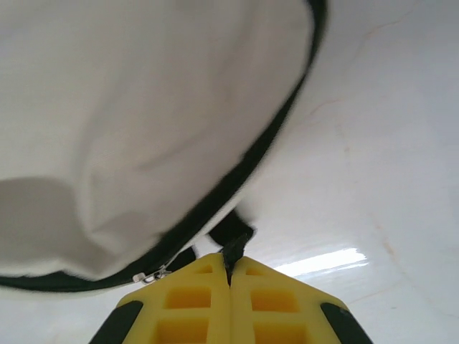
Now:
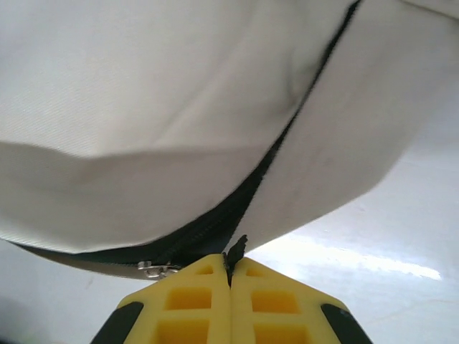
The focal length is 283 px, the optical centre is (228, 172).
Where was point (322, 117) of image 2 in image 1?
[106, 142]
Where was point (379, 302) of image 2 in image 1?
hidden
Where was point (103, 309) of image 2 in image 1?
out of view
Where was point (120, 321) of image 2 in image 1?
on the gripper
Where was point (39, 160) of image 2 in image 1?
out of view
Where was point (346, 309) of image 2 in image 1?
on the gripper
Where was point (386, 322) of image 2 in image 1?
hidden
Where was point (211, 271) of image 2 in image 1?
on the gripper
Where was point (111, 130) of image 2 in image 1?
out of view
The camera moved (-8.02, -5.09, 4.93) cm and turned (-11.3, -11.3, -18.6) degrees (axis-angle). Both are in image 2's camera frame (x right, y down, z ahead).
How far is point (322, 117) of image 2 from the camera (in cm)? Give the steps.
Match in image 1: (106, 142)
Lens distortion: small
With the camera's turn undone = (106, 142) rotated by (11.3, 11.3, 18.6) degrees = (187, 59)
Disparity in x = 187 - 322 = -135 px
Pixels from centre = 187 - 228 = -41 px
Depth = (focal length × move right - pixels from centre × move ahead) / disparity = (283 × (-8.02) - (-41) × 4.93) / (-135) = (-2269.66 - (-202.13)) / (-135) = -2067.53 / (-135) = 15.3 cm
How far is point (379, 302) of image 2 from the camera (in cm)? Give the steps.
Match in image 1: hidden, so can't triangulate
Depth ≈ 16.5 cm
